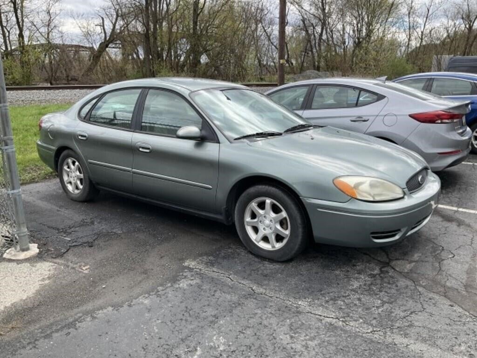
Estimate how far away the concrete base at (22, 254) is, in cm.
394.3
